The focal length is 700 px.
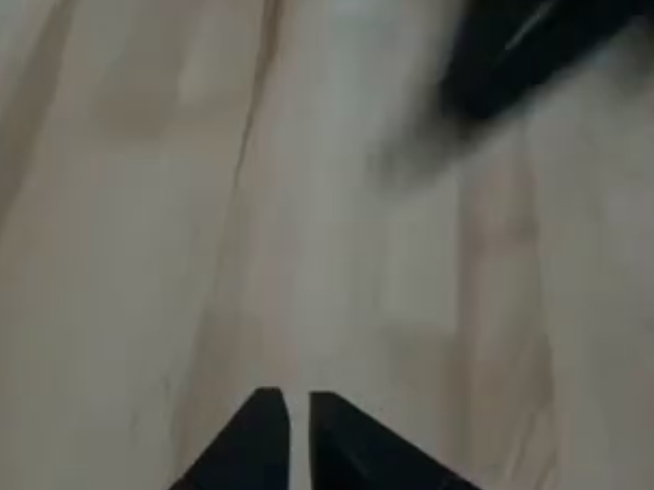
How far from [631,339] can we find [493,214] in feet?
0.344

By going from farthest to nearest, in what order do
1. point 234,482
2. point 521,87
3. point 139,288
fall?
point 139,288 → point 521,87 → point 234,482

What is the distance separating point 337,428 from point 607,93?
52.3 cm

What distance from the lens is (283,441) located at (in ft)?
0.275

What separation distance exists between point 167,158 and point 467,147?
0.645 ft

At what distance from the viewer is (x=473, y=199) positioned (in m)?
0.447

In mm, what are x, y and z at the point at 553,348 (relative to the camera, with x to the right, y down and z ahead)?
(121, 57, 395)

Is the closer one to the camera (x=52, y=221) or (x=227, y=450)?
(x=227, y=450)

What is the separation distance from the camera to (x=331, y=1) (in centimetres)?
53.5

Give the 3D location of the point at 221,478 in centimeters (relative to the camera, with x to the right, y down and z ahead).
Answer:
(-1.1, 2.5, 7.2)

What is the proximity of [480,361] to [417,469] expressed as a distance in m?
0.308

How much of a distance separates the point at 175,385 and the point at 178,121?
17.4 centimetres

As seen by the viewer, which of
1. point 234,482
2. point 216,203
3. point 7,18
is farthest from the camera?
point 7,18

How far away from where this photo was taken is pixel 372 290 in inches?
15.12

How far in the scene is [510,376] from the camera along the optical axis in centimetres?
37.5

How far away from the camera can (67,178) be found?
37.4cm

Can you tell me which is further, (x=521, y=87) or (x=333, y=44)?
(x=333, y=44)

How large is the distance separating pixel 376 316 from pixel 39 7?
29.9 centimetres

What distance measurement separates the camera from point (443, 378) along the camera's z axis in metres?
0.362

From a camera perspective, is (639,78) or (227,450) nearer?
(227,450)

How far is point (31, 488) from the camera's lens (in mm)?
272

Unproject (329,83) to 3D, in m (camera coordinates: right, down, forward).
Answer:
(0.000, -0.106, 0.479)

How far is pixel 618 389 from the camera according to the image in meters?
0.389
